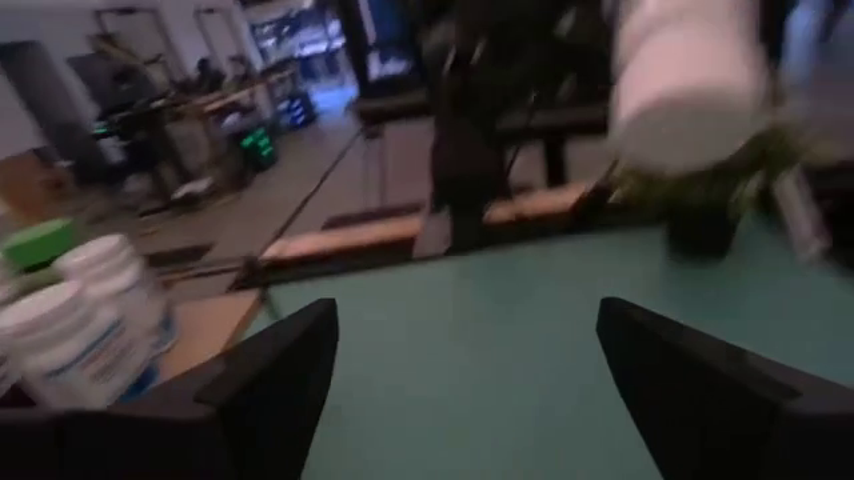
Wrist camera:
Input: From the jaws, how far left or right is the white bottle at pixel column 102, row 264?
Output: About 22.4 cm left.
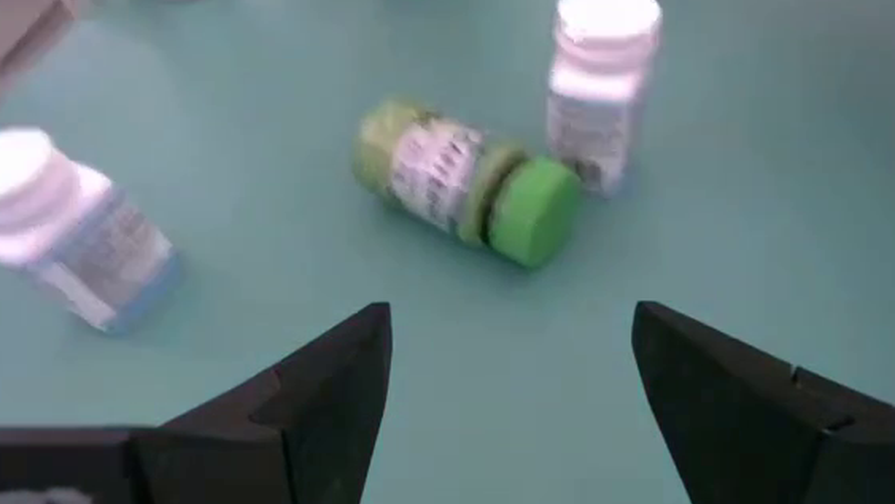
Input: From the jaws, how far left or right is the white round cap at pixel column 609, row 10?
Output: About 4.7 cm right.
